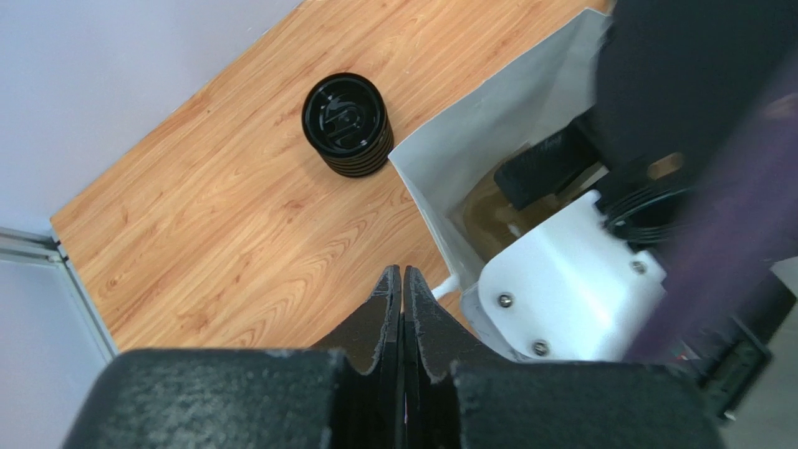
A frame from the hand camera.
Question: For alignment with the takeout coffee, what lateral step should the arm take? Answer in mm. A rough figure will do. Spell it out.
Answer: Sixty-four millimetres left

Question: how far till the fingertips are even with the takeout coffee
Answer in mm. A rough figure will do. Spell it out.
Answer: Two hundred eighty-four millimetres

